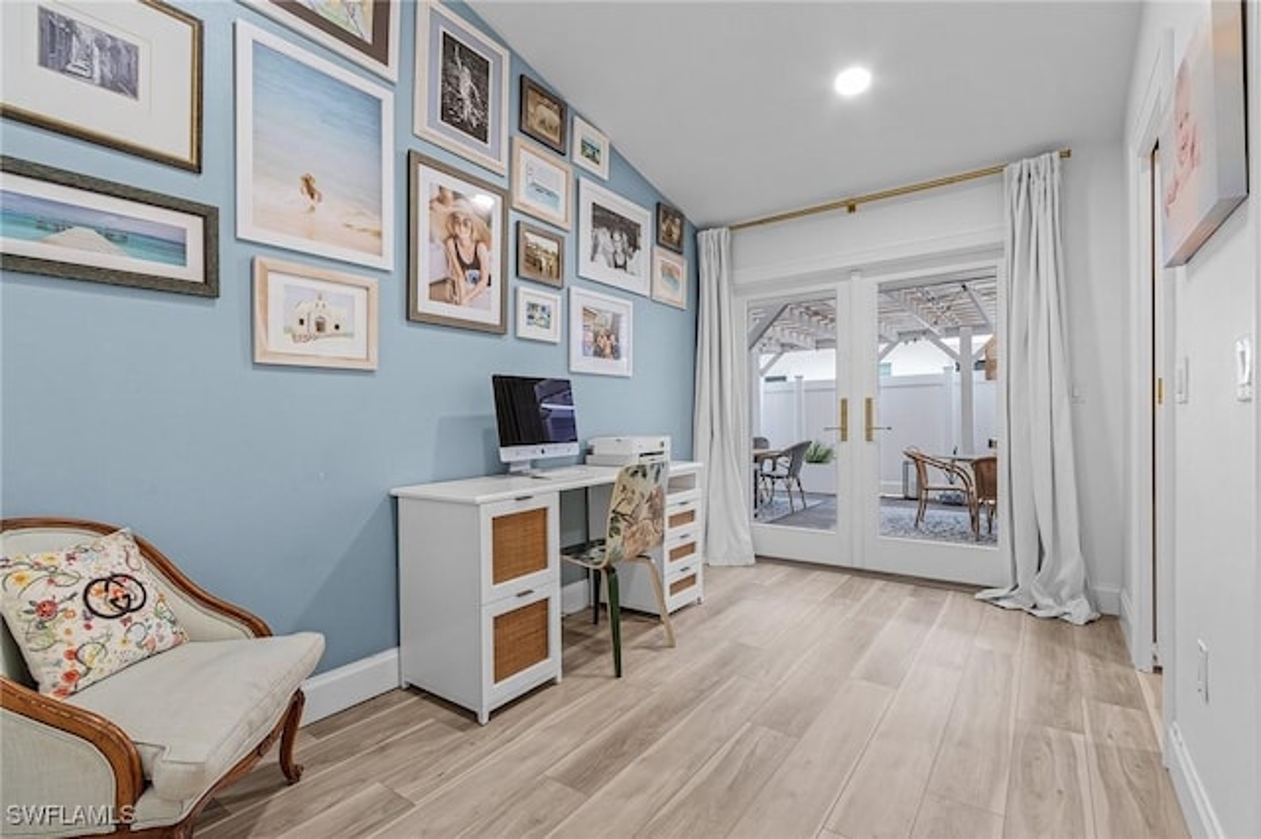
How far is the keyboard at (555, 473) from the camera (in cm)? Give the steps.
Opposite edges: (530, 476), (587, 471)
True size ~ 27.6 cm
Apparent size = sqrt((587 - 530)**2 + (476 - 471)**2) = 57 px
Focal length ~ 570 px
Distance = focal length * true size / apparent size = 570 * 27.6 / 57 = 276.0 cm
